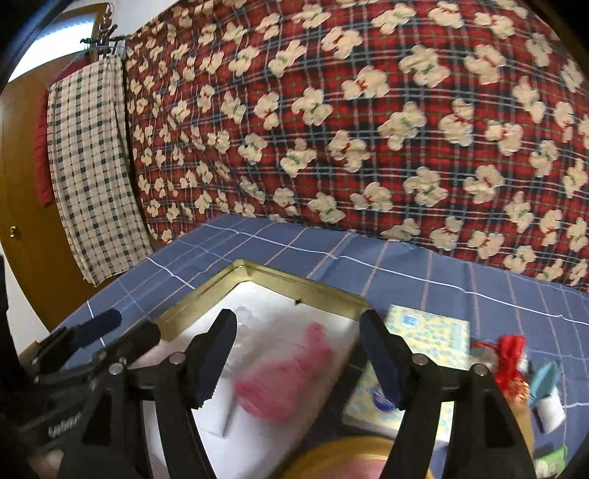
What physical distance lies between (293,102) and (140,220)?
0.789m

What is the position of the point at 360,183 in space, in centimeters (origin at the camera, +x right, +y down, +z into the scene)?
(11.2, -12.3, 37.6)

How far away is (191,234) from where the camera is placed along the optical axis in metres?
0.524

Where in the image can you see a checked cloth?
[92,177]

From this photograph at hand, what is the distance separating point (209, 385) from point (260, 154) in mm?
448

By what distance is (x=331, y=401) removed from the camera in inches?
6.84

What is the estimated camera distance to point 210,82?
38.4cm

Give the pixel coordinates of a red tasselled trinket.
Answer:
(510, 354)

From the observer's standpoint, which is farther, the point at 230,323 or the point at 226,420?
the point at 226,420

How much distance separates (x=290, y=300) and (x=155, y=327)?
18.9 cm

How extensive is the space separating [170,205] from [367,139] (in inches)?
27.92

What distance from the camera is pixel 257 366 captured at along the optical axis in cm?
20.9

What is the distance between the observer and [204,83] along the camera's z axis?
1.279 ft

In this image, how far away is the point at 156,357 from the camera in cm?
20.9

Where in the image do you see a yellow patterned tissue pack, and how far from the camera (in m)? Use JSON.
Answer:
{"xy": [427, 332], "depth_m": 0.174}

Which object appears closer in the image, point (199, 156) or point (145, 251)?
point (199, 156)

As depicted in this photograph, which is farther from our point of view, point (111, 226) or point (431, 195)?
point (111, 226)

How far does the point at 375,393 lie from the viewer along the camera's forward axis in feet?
0.451

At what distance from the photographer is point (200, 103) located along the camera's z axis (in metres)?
0.430

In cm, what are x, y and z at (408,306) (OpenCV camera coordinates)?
(15.2, 7.2, 27.6)
